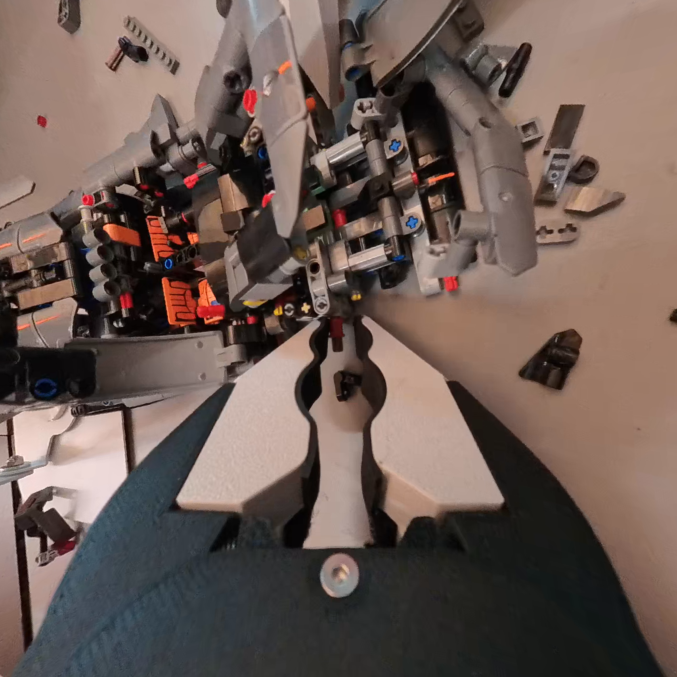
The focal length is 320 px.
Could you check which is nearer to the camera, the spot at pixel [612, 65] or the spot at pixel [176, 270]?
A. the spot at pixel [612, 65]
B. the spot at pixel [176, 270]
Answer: A.
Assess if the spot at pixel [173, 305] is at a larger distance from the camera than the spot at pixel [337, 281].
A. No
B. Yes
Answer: B.
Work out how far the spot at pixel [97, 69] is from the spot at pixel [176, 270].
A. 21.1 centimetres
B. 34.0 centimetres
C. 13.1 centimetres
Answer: A.
